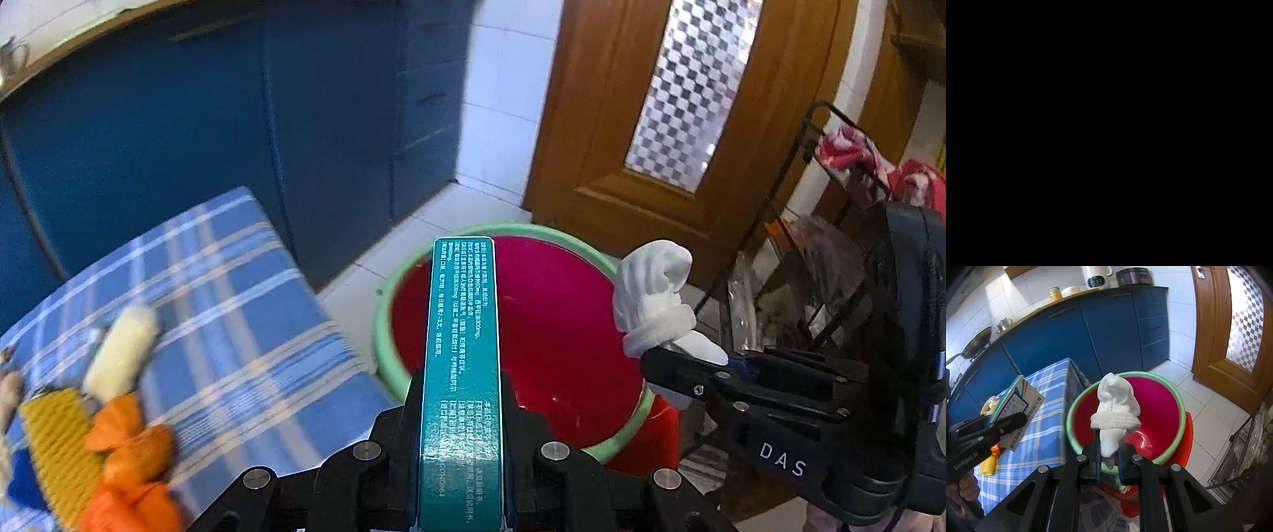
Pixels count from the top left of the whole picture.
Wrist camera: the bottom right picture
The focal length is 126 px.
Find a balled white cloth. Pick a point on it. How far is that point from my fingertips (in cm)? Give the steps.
Where the fingertips would meet: pixel (1109, 435), depth ≈ 12.9 cm
Balled white cloth: pixel (1116, 409), depth ≈ 11.0 cm
Ahead = object depth − fingertip depth = 11.0 − 12.9 = -1.9 cm
Right of the fingertips ≈ 0.6 cm
Down from the fingertips ≈ -2.9 cm
Straight-line distance = √(ahead² + right² + down²) = √((-1.9)² + 0.6² + (-2.9)²) = 3.5 cm
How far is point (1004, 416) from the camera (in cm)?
11.4
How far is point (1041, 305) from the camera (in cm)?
72.7
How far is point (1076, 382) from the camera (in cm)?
46.5
